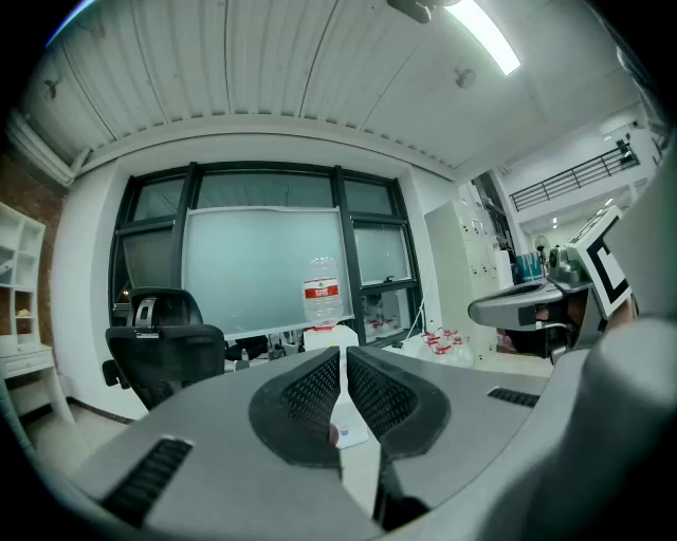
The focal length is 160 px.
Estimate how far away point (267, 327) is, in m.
1.306
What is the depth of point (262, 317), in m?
1.304
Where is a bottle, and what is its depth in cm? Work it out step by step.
Position in the image: (323, 304)
Edges: (316, 258), (326, 326)
Span in the image = √((326 − 316)² + (326 − 258)²) = 69 px
Real span ≈ 39.3 cm
Distance from the camera = focal length × real span / span in the image = 160 × 39.3 / 69 = 91.1 cm
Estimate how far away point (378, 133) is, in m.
1.572
